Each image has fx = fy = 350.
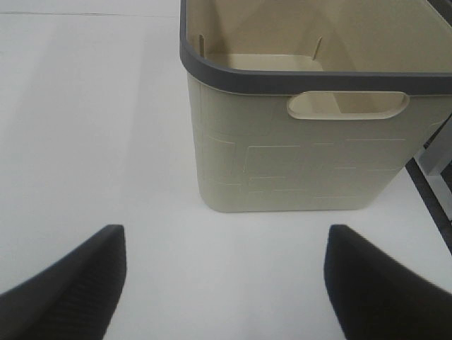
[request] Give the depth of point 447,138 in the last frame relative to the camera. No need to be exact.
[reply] The range from the camera to point 447,138 in the last frame is 43 cm.
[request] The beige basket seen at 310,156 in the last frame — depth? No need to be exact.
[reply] Along the camera's viewing axis, the beige basket seen at 310,156 in the last frame is 31 cm out.
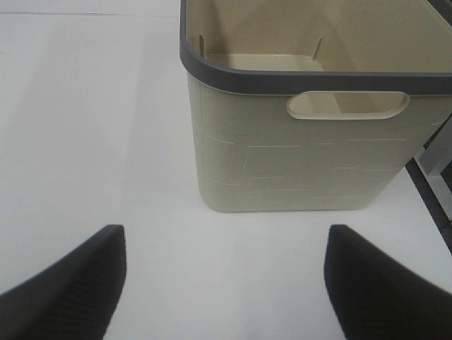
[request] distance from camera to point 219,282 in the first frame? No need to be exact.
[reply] By my estimate, point 219,282 in the first frame is 36 cm from the camera.
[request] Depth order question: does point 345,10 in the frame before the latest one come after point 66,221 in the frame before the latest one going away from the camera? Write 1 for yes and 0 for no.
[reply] 1
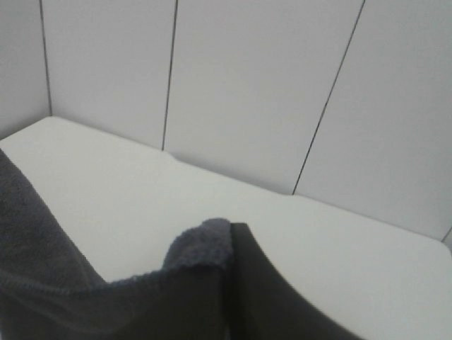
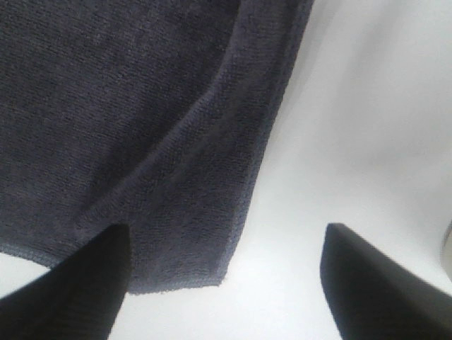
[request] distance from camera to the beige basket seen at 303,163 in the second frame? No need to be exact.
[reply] The camera depth at the beige basket seen at 303,163 in the second frame is 32 cm.
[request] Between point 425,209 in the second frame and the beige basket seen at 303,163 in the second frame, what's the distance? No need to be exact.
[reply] The straight-line distance between point 425,209 in the second frame and the beige basket seen at 303,163 in the second frame is 21 cm.
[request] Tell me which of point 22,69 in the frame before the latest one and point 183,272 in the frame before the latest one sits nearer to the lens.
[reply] Looking at point 22,69 in the frame before the latest one and point 183,272 in the frame before the latest one, the camera sits closer to point 183,272 in the frame before the latest one.
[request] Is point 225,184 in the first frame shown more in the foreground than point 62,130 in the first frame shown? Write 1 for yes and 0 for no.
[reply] 1
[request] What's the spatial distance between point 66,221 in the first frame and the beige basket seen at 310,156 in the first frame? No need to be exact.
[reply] Measured in 3D, the distance from point 66,221 in the first frame to the beige basket seen at 310,156 in the first frame is 27 cm.
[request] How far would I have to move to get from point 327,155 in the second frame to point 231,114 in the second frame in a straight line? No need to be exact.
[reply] The vector from point 327,155 in the second frame to point 231,114 in the second frame has a length of 10 cm.
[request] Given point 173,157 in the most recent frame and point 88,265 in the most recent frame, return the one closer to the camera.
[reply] Point 173,157 in the most recent frame and point 88,265 in the most recent frame differ in depth, and the closer of them is point 88,265 in the most recent frame.
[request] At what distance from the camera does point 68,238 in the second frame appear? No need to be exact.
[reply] Looking through the camera, point 68,238 in the second frame is about 37 cm away.
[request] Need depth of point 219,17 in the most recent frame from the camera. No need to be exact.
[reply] The camera sees point 219,17 in the most recent frame at a depth of 15 cm.
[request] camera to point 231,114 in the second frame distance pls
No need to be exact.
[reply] By my estimate, point 231,114 in the second frame is 26 cm from the camera.
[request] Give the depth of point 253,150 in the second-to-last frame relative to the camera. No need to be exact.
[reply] Point 253,150 in the second-to-last frame lies at roughly 77 cm from the camera.
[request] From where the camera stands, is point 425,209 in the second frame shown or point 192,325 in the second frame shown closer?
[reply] Looking at point 425,209 in the second frame shown and point 192,325 in the second frame shown, the camera sits closer to point 192,325 in the second frame shown.
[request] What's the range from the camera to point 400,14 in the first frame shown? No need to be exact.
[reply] Seen from the camera, point 400,14 in the first frame shown lies at a depth of 37 cm.
